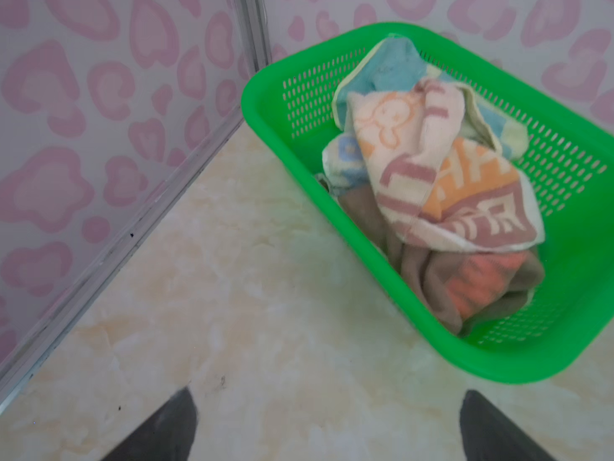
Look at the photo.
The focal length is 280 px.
If the green basket at [610, 203] were dragged vertically to the bottom of the photo, would the bottom-left quarter contain it?
[A] no
[B] yes
A
After mirroring the image left-to-right, is the green basket at [610, 203] on the left or right side?
[A] left
[B] right
A
